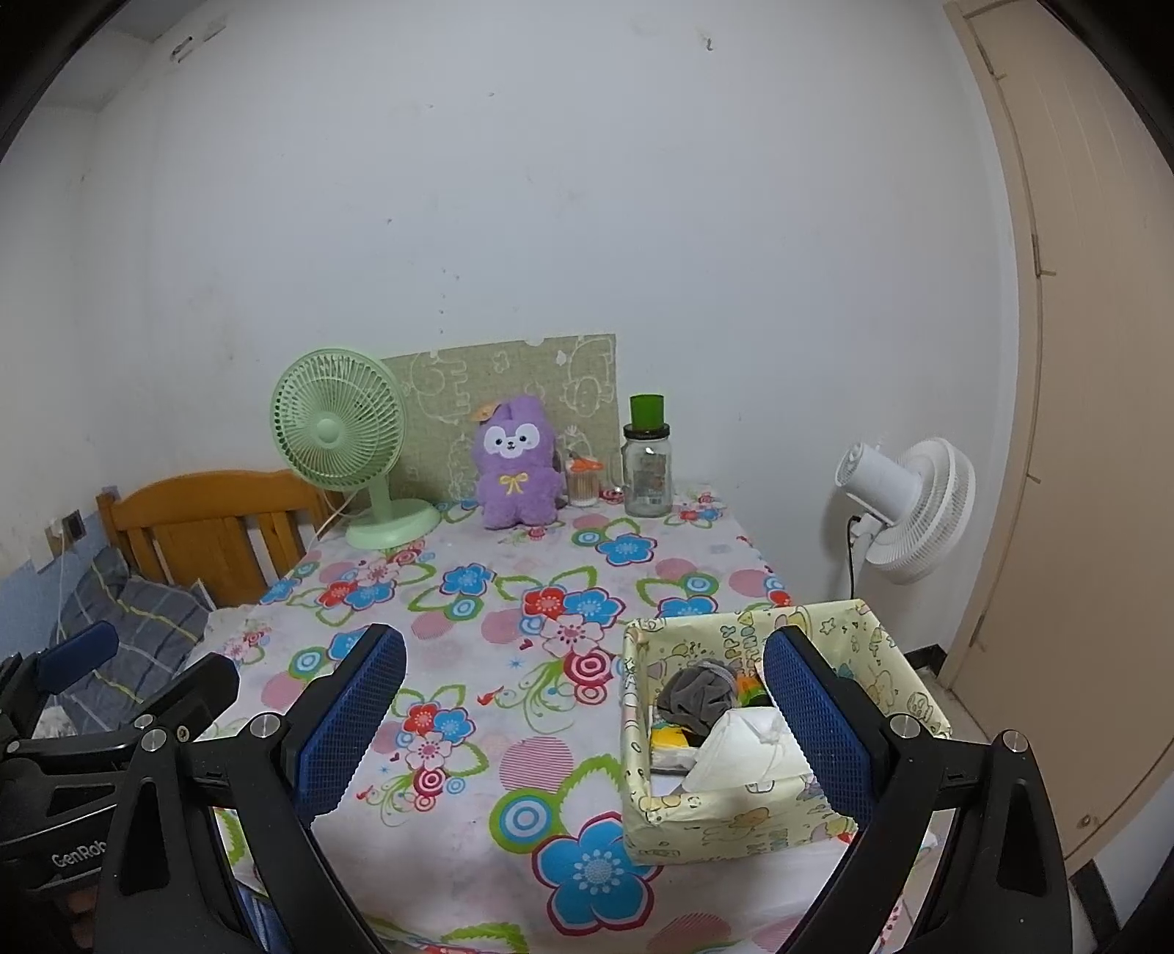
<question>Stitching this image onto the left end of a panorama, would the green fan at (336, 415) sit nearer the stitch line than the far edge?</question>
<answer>no</answer>
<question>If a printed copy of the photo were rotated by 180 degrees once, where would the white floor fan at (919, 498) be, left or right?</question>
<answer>left</answer>
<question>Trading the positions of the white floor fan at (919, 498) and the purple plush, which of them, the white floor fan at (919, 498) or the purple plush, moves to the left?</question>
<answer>the white floor fan</answer>
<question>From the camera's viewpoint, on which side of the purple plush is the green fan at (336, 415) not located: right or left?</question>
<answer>right</answer>
